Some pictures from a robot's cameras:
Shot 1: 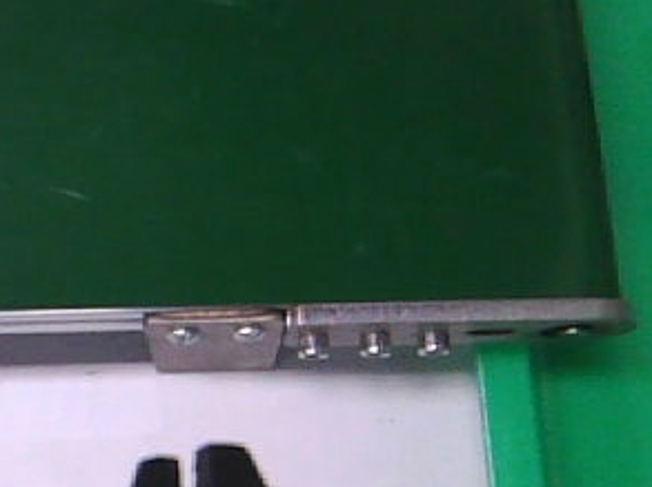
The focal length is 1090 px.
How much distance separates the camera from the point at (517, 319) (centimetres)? roughly 26.0 cm
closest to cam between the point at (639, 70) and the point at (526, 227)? the point at (526, 227)
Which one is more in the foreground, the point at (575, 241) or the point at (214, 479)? the point at (214, 479)
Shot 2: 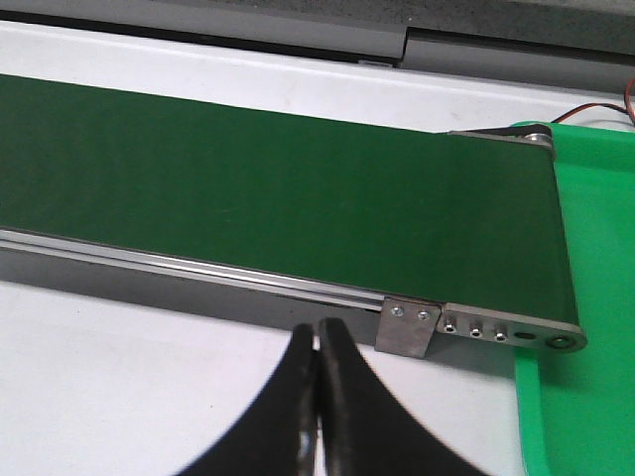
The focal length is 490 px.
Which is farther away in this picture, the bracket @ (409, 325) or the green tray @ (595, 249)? the green tray
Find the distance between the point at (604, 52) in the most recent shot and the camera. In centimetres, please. roughly 48.6 cm
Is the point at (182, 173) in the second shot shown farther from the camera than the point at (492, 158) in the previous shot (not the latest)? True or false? true
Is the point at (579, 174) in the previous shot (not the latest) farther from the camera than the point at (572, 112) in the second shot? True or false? false
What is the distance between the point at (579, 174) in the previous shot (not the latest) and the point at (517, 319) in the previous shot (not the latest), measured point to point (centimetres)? roughly 4.0 cm
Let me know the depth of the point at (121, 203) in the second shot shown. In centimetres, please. roughly 32.6 cm
